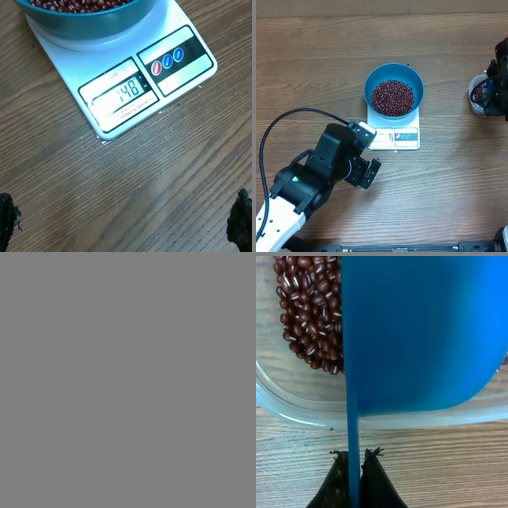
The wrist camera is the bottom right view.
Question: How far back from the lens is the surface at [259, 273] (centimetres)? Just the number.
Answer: 13.5

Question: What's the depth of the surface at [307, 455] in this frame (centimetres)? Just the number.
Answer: 18.8

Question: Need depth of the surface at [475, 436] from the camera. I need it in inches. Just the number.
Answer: 8.4

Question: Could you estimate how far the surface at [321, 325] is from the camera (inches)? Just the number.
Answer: 5.0

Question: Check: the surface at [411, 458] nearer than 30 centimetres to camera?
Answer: yes

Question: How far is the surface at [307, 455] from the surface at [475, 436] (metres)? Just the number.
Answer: 0.150

